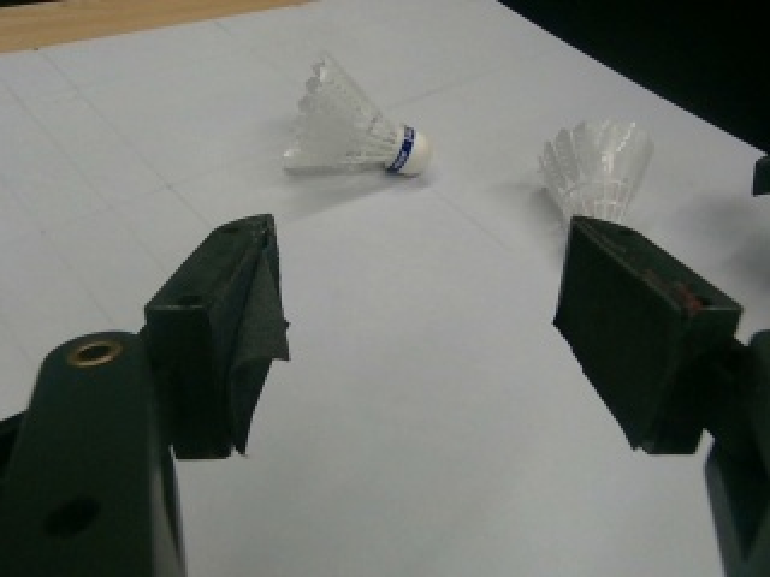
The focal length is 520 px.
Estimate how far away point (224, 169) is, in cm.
28.1
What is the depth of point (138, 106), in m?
0.301
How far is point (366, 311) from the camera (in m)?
0.238
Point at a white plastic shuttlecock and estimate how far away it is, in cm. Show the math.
Position in the image: (595, 162)
Endpoints: (542, 168), (643, 173)
Size in pixels = √((643 - 542)² + (173 - 168)²) = 101 px
Real size ≈ 5.3 cm
Distance from the camera = focal length × real size / size in pixels = 520 × 5.3 / 101 = 27.3 cm
